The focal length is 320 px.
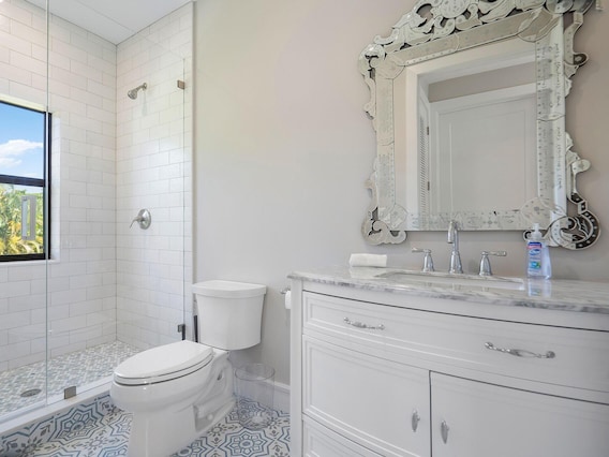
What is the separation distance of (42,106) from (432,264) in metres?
2.94

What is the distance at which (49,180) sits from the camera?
233cm

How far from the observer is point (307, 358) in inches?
50.6

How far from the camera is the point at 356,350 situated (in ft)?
3.70

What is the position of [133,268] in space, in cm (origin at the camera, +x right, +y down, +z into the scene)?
(-144, 34, 260)

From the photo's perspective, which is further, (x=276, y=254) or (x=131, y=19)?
(x=131, y=19)

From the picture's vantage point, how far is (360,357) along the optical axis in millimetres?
1117

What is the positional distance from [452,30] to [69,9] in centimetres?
275

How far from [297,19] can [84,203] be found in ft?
6.84

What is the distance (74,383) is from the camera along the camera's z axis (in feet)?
6.36

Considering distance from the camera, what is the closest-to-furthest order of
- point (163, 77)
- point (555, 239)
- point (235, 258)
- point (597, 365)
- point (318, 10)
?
1. point (597, 365)
2. point (555, 239)
3. point (318, 10)
4. point (235, 258)
5. point (163, 77)

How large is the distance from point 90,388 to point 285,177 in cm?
176

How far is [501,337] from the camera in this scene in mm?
876

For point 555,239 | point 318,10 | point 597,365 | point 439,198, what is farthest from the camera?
point 318,10

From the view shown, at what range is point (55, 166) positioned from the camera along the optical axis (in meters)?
2.35

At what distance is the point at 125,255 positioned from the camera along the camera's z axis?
2621 mm

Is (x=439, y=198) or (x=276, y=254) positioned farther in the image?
(x=276, y=254)

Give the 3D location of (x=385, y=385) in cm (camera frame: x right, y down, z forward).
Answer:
(26, 52, 106)

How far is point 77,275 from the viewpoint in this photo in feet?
7.83

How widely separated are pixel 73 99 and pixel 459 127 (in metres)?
2.81

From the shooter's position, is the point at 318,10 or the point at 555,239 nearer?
the point at 555,239

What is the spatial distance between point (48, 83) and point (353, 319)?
2.87 meters

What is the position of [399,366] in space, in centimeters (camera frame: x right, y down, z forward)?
(30, 44, 103)
